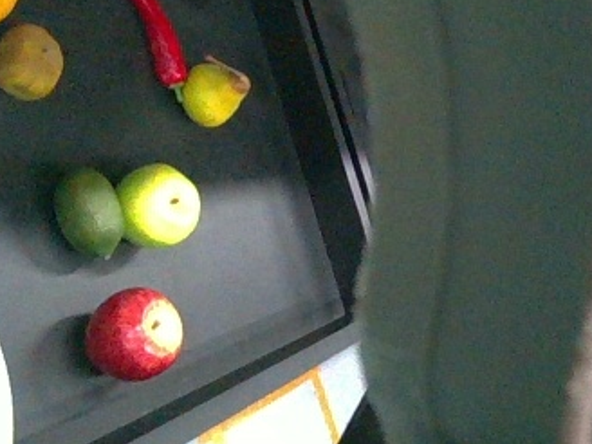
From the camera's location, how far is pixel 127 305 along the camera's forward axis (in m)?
0.614

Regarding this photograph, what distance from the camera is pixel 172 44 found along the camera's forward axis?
0.795 m

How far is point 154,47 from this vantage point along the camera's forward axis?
2.594 ft

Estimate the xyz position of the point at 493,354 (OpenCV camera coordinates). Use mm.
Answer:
(18, 12, 64)

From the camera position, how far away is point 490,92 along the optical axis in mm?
59

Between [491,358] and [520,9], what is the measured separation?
0.030 meters

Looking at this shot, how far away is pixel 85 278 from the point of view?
2.128 ft

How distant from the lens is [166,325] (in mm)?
623

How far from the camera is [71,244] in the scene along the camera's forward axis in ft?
2.108

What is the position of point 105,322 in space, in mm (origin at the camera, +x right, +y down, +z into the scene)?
(-157, 83, 609)

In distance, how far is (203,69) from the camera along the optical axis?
80.6 centimetres

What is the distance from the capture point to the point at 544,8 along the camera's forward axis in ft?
0.182

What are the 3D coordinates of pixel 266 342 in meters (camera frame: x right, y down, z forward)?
(-0.033, 0.138, 0.829)
